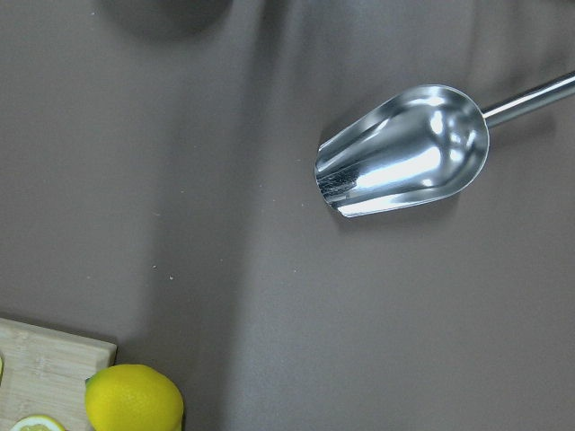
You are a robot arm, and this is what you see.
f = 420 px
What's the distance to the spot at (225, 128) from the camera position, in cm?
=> 39.3 centimeters
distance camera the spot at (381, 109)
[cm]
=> 35.7 centimeters
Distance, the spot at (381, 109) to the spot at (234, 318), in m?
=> 0.235 meters
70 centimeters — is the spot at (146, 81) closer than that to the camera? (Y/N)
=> Y
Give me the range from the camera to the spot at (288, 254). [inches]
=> 15.5 inches
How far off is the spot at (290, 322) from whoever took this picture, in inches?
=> 15.6 inches
